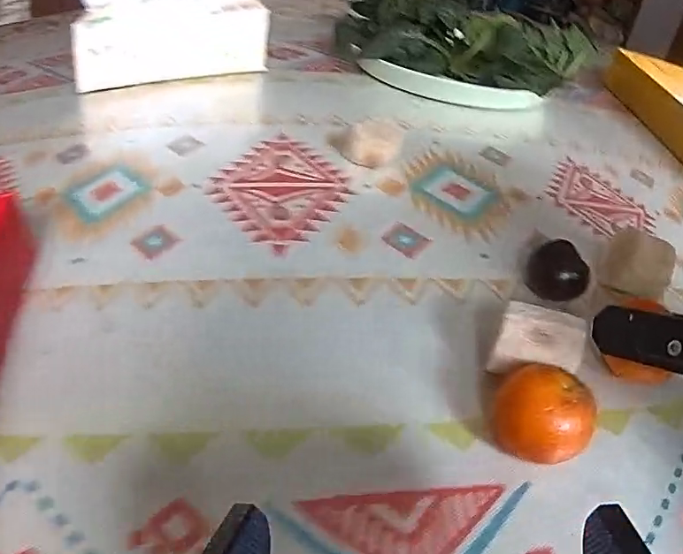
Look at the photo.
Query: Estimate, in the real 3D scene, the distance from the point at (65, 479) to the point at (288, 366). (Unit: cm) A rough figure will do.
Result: Around 9 cm
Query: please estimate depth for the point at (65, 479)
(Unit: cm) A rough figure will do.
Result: Around 15 cm
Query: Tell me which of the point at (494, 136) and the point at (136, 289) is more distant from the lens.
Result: The point at (494, 136)
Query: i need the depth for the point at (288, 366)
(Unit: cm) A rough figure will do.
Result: Around 19 cm
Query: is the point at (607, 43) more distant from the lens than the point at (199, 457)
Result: Yes
